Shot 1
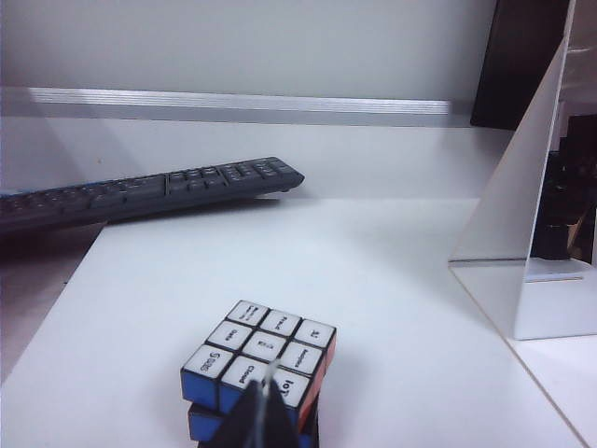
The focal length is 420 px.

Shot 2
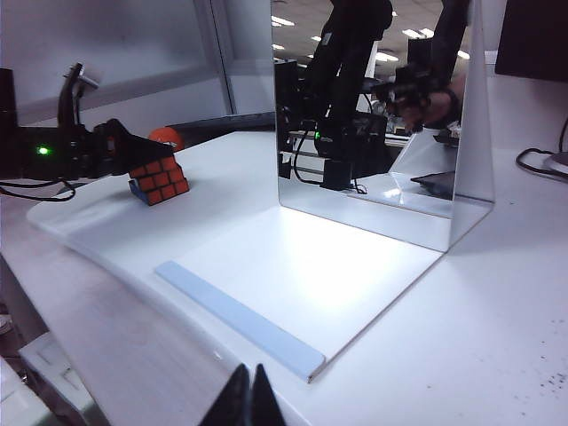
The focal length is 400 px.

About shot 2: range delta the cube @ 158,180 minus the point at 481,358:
268 mm
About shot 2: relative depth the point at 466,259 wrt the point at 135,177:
-161 mm
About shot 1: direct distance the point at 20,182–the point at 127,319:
378 mm
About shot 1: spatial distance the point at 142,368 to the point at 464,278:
272 mm
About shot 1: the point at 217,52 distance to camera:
552 mm
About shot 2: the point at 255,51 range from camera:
917 mm
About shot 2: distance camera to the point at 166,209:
490 mm
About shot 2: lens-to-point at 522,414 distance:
203 mm
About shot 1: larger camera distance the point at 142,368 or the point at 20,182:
the point at 20,182
